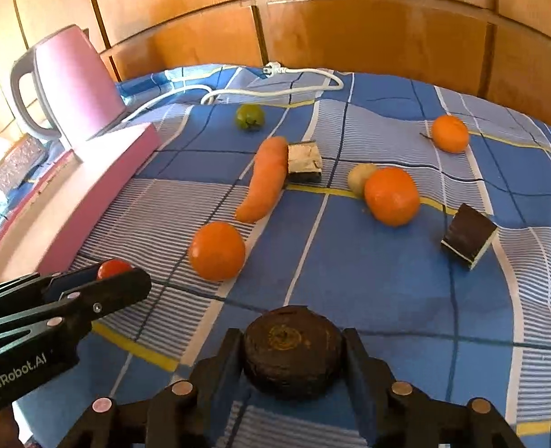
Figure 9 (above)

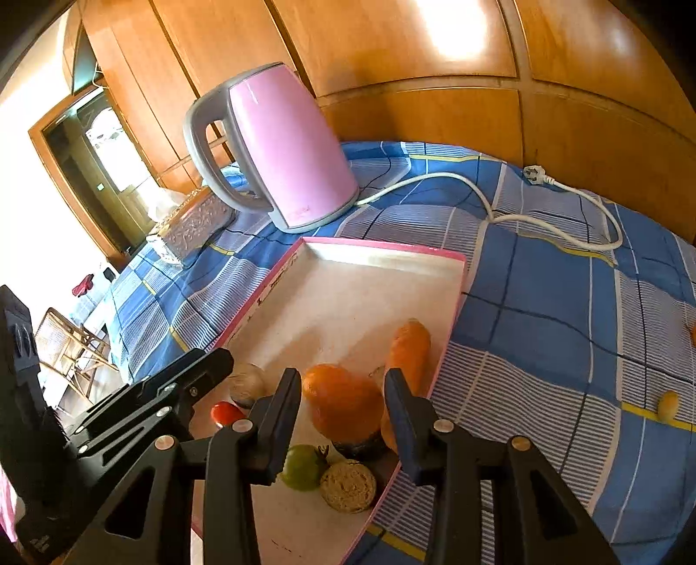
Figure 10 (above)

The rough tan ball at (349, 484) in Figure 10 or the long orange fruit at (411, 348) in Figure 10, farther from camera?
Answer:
the long orange fruit
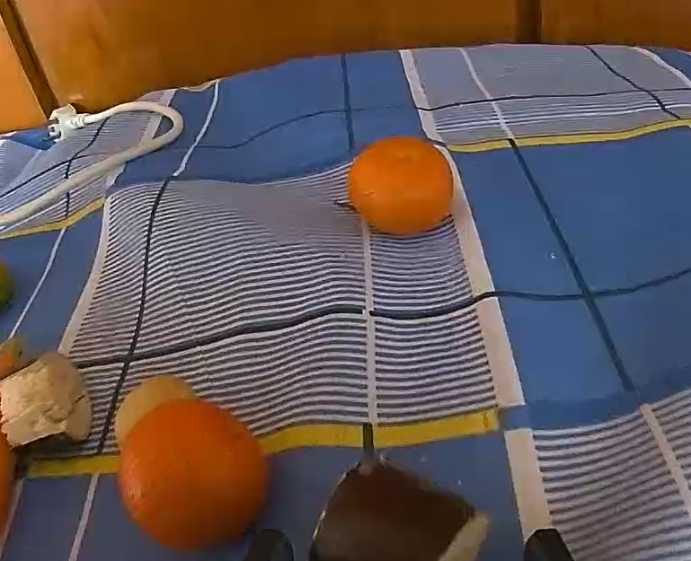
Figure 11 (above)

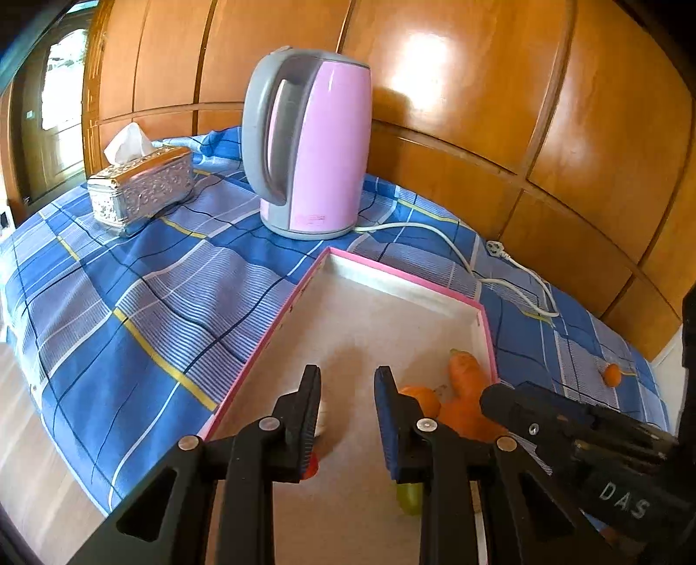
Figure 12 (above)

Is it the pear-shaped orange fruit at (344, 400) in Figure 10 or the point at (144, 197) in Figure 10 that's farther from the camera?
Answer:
the point at (144, 197) in Figure 10
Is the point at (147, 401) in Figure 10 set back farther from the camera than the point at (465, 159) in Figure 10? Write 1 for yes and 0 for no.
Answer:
0
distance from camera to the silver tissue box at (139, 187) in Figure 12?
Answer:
0.27 m
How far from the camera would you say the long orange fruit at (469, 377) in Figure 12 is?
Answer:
0.19 m
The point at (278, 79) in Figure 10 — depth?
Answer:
0.23 m
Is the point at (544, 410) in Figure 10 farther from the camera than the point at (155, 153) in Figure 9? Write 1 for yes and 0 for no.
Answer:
0
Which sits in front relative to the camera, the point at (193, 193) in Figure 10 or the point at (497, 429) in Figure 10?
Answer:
the point at (497, 429) in Figure 10
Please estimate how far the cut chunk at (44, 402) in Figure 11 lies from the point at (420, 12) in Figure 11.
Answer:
0.36 m
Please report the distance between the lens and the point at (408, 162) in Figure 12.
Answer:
0.44 m
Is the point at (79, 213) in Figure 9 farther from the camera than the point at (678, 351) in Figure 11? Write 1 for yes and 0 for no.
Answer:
1
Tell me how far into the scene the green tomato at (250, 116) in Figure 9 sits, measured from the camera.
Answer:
0.29 m
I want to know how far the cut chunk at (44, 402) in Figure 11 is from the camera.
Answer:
0.16 m
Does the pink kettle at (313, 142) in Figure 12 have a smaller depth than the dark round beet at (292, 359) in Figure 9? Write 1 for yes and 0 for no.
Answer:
0
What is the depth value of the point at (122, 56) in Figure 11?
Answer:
0.39 m
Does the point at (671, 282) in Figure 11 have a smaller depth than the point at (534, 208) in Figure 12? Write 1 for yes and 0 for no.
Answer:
1
